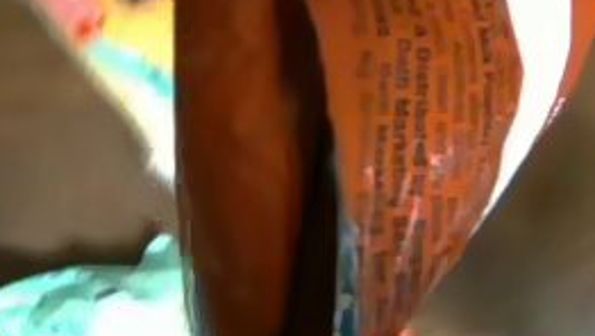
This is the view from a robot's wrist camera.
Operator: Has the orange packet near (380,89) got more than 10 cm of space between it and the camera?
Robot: No.
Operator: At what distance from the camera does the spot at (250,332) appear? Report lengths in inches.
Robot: It's roughly 2.8 in from the lens.
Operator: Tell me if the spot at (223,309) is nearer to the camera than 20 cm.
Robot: Yes.
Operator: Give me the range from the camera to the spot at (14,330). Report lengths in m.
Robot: Roughly 0.269 m from the viewpoint.
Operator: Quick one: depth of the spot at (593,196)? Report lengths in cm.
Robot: It's roughly 45.8 cm from the lens.
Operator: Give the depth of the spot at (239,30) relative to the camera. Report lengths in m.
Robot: 0.071 m, roughly.
